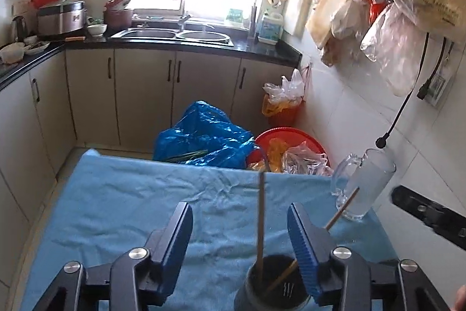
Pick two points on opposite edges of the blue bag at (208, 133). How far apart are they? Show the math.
True size ~ 29.9 cm
Edges: (166, 129), (253, 139)
Size in pixels = sqrt((253 - 166)**2 + (139 - 129)**2) = 88 px
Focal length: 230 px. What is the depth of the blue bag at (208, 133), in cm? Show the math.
Depth = focal length * true size / size in pixels = 230 * 29.9 / 88 = 78.1 cm
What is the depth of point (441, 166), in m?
0.423
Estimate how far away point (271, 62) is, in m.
1.286
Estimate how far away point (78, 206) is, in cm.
35.1
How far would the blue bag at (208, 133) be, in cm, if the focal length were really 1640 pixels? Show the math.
Depth = focal length * true size / size in pixels = 1640 * 29.9 / 88 = 557.2 cm
